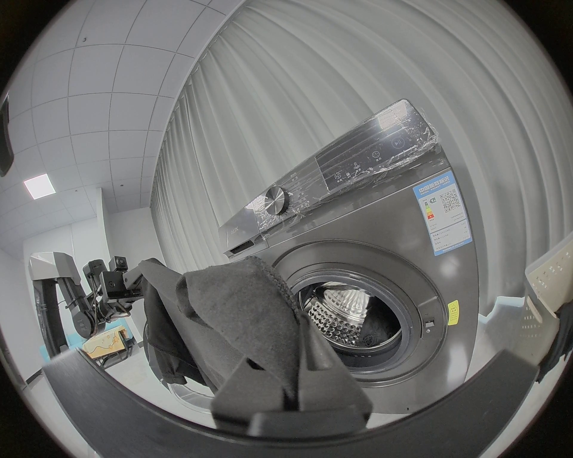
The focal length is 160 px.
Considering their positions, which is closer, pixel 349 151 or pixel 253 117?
pixel 349 151

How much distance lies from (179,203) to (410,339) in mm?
2406

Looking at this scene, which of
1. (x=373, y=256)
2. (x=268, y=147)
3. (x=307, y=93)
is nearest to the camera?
(x=373, y=256)

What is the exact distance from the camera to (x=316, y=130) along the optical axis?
68.0cm

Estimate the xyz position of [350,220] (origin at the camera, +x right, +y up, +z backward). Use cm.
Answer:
(10.7, 1.4, -25.0)

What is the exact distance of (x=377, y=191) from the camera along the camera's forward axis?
213 millimetres

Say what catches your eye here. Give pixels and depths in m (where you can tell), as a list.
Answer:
- black shirt (239, 316)
- drum (352, 322): 0.577 m

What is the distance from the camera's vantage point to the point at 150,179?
9.203 ft

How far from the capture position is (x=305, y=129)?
709mm

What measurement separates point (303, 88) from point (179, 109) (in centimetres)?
205.1

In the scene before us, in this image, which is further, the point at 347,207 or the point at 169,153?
the point at 169,153

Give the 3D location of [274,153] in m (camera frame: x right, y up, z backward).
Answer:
(-0.072, 0.434, -0.831)

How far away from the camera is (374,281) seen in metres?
0.255

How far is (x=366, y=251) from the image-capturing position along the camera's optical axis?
25.1cm

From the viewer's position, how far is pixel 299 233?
0.314 m

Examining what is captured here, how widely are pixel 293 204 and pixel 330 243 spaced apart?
102 mm

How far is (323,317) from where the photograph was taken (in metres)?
0.608

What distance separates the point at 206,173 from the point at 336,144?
1306mm
